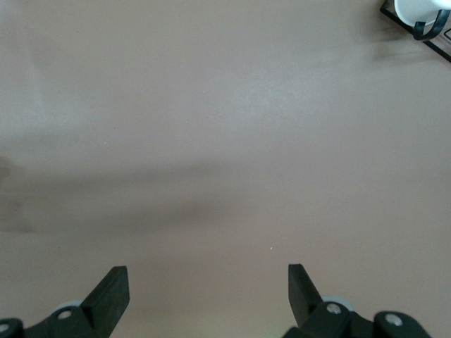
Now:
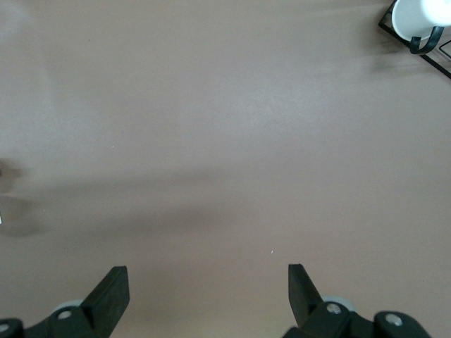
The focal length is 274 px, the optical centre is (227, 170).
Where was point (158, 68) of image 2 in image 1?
[150, 60]
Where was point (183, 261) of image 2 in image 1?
[180, 259]
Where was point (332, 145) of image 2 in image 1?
[332, 137]
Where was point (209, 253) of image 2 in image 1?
[207, 250]
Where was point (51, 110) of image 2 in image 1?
[40, 106]
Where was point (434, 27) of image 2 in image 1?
[440, 11]
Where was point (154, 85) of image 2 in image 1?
[146, 78]
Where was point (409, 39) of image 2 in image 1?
[413, 25]
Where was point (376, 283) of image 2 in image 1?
[378, 278]
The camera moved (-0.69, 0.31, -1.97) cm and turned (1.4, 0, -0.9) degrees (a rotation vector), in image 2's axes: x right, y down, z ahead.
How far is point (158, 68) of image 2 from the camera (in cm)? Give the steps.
Match in image 1: (150, 60)
Lens distortion: small
Without the rotation = (150, 60) rotated by (-1.4, 0, 0.9) degrees = (152, 67)
Disparity in x = 152 − 158 = -6 px, too small to triangulate
Depth ≈ 58.2 cm
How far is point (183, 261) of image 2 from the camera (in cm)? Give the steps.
Match in image 1: (180, 259)
Lens distortion: small
Without the rotation = (180, 259) rotated by (-1.4, 0, 0.9) degrees = (178, 266)
Disparity in x = 178 − 183 = -5 px, too small to triangulate
Depth ≈ 65.1 cm
